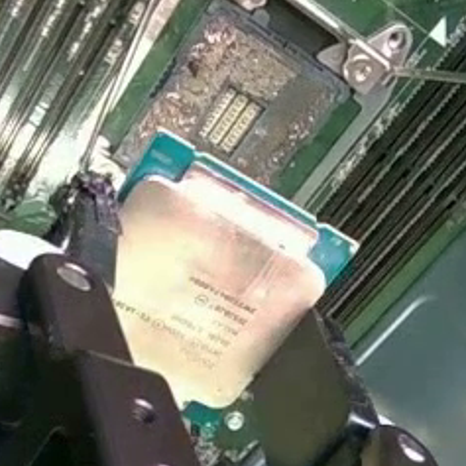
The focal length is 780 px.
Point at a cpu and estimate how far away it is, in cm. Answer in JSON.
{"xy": [207, 272], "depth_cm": 15.1}
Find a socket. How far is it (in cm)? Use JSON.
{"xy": [246, 85], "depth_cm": 24.0}
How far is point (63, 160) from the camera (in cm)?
25.4
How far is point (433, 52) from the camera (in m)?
0.24
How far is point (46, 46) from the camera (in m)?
0.23
